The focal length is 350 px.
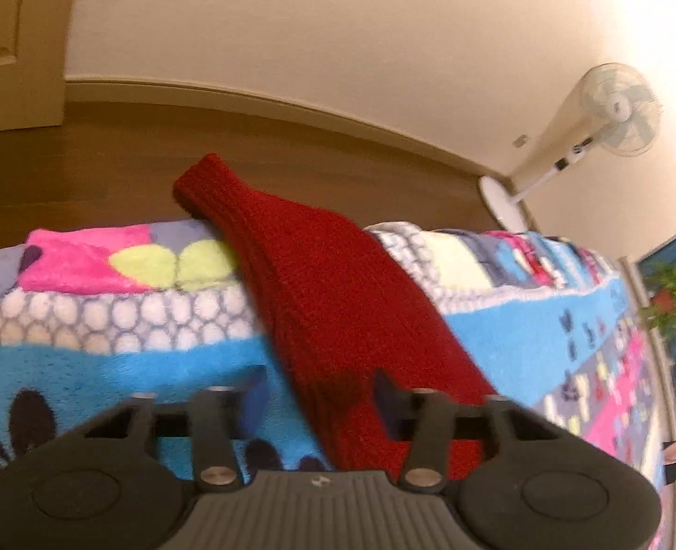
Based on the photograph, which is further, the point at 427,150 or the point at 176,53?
the point at 427,150

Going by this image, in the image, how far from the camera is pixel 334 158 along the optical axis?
118.6 cm

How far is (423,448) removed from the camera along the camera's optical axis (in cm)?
7.0

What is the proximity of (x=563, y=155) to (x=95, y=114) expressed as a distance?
1957 millimetres

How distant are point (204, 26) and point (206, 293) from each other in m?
0.938

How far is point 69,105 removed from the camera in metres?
0.712

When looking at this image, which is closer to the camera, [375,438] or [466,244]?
[375,438]

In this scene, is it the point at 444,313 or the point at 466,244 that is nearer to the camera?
the point at 444,313

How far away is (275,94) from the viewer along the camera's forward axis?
1041 millimetres

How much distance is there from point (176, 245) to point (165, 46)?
92.6 centimetres

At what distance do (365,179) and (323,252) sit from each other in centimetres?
108.5

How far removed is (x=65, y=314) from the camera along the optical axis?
0.385 ft

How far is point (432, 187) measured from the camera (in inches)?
57.36

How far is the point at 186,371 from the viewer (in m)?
0.141

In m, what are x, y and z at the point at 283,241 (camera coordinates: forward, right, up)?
(0.184, -0.029, 0.018)

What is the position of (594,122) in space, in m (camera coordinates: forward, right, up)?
(1.186, 1.208, 0.724)

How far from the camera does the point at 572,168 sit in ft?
4.777
